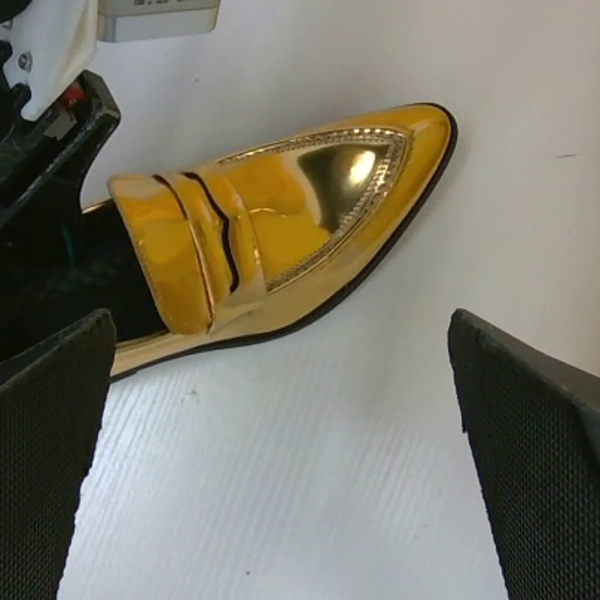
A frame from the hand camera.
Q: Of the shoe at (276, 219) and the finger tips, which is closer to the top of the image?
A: the shoe at (276, 219)
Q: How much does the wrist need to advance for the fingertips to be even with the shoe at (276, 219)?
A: 4.4 in
